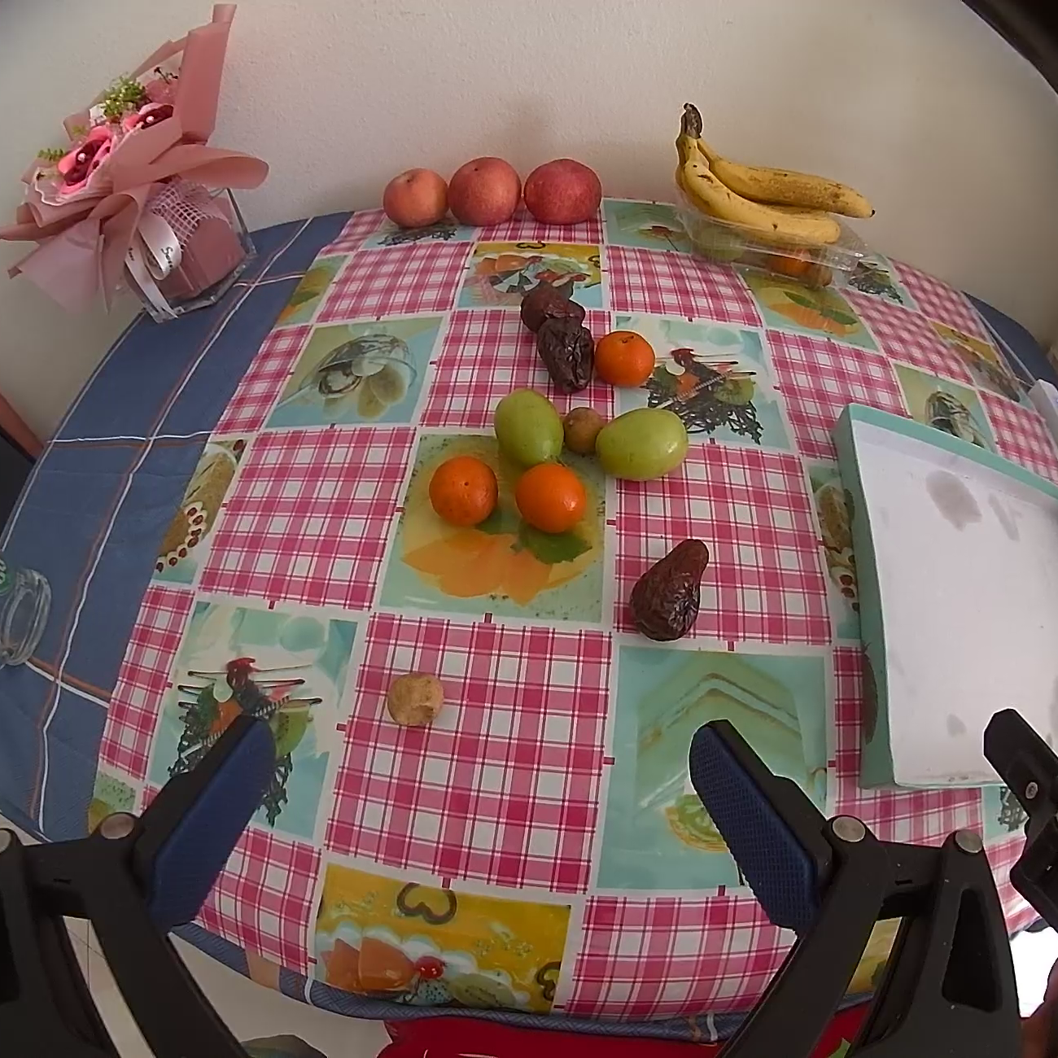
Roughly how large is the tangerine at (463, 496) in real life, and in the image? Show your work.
Real span: about 3.7 cm
Endpoints: (463, 456), (463, 526)
Span in pixels = 526 - 456 = 70 px
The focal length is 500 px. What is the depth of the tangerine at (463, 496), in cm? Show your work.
Distance from the camera = focal length * real span / span in pixels = 500 * 3.7 / 70 = 26.4 cm
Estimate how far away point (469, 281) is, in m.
0.369
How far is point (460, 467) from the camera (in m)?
0.255
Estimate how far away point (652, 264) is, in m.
0.360
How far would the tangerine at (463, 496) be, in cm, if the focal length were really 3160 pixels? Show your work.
Distance from the camera = focal length * real span / span in pixels = 3160 * 3.7 / 70 = 167.0 cm
